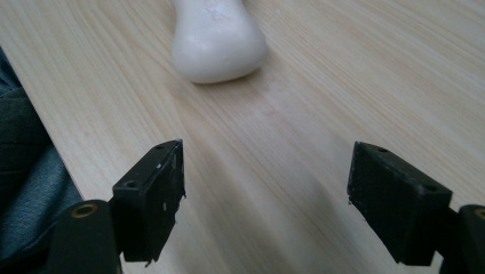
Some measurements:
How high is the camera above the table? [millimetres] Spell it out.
One hundred twenty-eight millimetres.
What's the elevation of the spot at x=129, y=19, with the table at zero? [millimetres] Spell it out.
Zero millimetres.
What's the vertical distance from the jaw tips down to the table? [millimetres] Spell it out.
Twenty-one millimetres.
